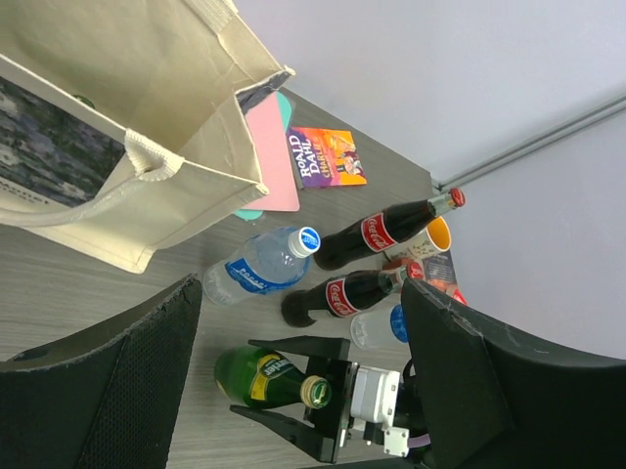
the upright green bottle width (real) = 58 millimeters.
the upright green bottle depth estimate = 410 millimeters.
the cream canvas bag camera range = 389 millimeters.
